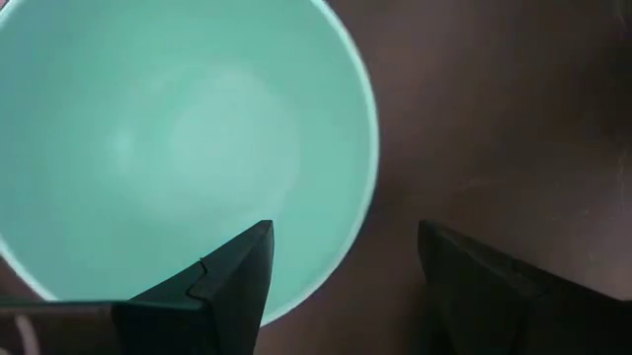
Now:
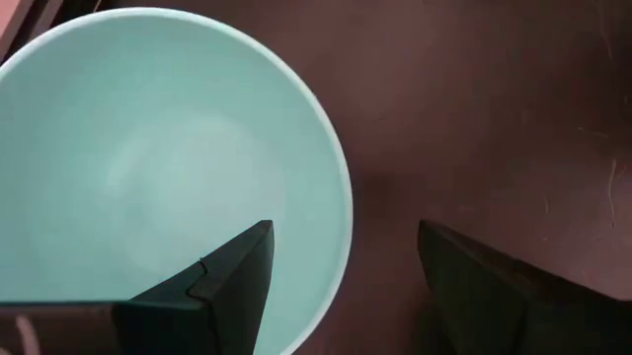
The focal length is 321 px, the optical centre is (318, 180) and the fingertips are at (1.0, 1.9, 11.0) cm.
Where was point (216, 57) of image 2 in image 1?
[240, 1]
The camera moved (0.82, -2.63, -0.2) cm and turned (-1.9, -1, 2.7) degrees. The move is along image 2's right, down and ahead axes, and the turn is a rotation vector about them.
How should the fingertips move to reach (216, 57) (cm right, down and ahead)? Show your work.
Same point in image 1: (240, 1)
Lens distortion: small
With the camera's turn undone = (240, 1) rotated by (1.9, 1, -2.7) degrees = (236, -9)
Disparity in y = -9 − 57 = -66 px
Pixels from centre = -9 − 180 = -189 px
Depth = (focal length × move down − pixels from centre × move ahead) / disparity = (321 × (-2.63) − (-189) × (-0.2)) / (-66) = (-844.23 − 37.8) / (-66) = -882.03 / (-66) = 13.4 cm
Right of the camera = (x − centre x) × depth / focal length = (216 − 318) × 13.4 / 321 = -4.3 cm
Down from the camera = (y − centre y) × depth / focal length = (57 − 180) × 13.4 / 321 = -5.1 cm
From the fingertips = (right, down, depth) − fingertips = (-4.3, -5.1, 13.4) − (1.0, 1.9, 11.0) = (-5.3, -7.0, 2.4) cm
Would closing now pinch that exact spot? no
